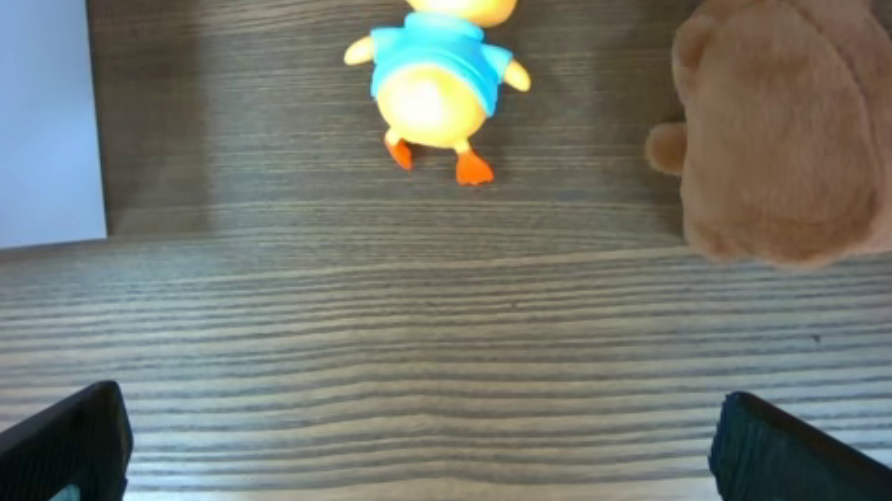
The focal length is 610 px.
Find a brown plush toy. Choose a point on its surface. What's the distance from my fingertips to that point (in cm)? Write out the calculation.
Where the fingertips would meet: at (430, 413), depth ≈ 9.5 cm
Brown plush toy: at (807, 149), depth ≈ 19.4 cm
Forward = object depth - fingertip depth = 19.4 - 9.5 = 9.9 cm
Right of the fingertips ≈ 12.2 cm
Down from the fingertips ≈ -4.8 cm
Distance = sqrt(forward^2 + right^2 + down^2) = sqrt(9.9^2 + 12.2^2 + (-4.8)^2) = 16.4 cm
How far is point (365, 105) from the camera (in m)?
0.288
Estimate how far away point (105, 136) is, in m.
0.300
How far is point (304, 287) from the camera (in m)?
0.290
